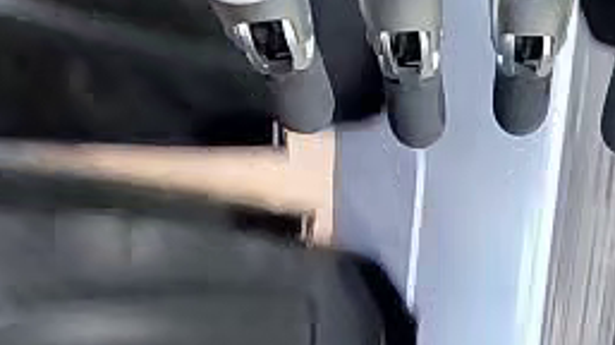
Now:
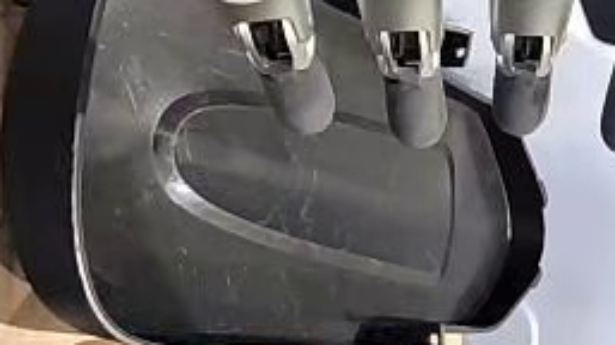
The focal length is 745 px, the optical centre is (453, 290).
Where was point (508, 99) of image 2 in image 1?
on the gripper
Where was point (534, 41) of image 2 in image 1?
on the gripper
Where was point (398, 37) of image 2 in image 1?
on the gripper
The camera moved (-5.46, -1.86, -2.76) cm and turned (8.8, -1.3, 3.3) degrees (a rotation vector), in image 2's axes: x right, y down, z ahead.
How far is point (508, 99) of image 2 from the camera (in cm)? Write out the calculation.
Match in image 1: it moves with the camera, so can't triangulate
Depth by eye: about 18.0 cm
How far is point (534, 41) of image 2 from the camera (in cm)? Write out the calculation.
Match in image 1: it moves with the camera, so can't triangulate
Depth by eye: about 15.8 cm
